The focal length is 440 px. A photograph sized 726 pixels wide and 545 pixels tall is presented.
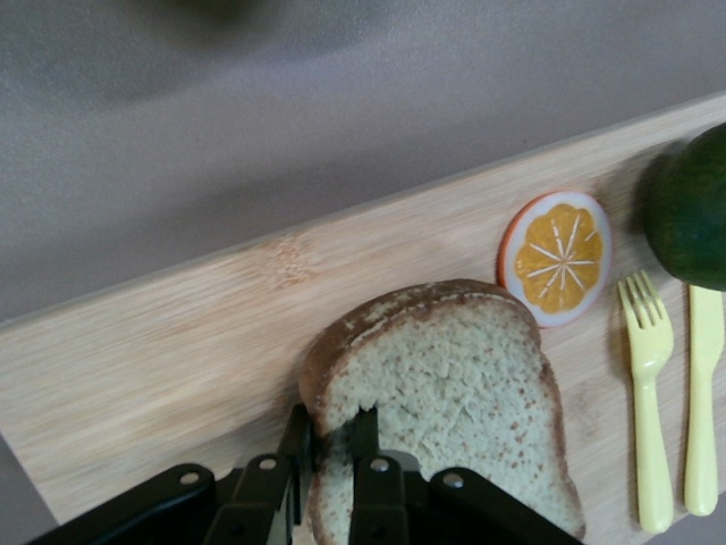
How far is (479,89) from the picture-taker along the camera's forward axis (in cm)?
17.4

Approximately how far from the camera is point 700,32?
204 millimetres

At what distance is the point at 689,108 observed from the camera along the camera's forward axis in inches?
7.78

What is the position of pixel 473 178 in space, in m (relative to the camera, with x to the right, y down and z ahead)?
(0.042, -0.037, 0.170)

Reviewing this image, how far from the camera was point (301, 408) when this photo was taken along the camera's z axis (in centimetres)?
15.3

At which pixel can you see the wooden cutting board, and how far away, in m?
[170, 363], 0.146 m

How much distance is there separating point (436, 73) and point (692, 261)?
0.119 m

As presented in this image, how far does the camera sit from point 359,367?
0.146 metres

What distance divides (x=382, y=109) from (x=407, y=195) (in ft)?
0.109

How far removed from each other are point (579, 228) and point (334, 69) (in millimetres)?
118

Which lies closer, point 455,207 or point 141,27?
point 141,27

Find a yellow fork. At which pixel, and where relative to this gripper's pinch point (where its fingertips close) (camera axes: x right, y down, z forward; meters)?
[647,387], offset (0.149, -0.004, 0.050)

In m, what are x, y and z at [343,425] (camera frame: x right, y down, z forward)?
(-0.008, 0.050, 0.145)

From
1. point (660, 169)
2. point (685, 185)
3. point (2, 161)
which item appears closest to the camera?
point (2, 161)

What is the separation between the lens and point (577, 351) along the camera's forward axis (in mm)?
203

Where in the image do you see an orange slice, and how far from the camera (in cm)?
[556, 256], 18.3 cm

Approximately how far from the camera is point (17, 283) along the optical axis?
13.7 centimetres

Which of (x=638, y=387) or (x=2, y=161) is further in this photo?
(x=638, y=387)

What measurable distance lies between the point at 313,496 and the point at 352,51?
0.154 m

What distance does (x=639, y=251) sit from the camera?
0.658 feet
